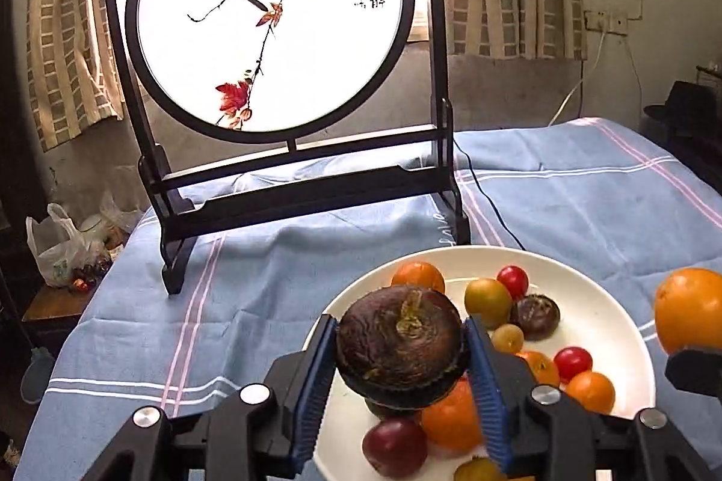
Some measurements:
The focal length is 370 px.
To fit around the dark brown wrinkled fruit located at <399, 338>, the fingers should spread 3.6 cm.
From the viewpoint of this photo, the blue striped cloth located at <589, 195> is 46.4 cm away.
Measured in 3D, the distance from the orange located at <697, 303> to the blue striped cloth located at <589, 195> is 41.8 cm.
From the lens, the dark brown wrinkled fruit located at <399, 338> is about 10.4 cm away.
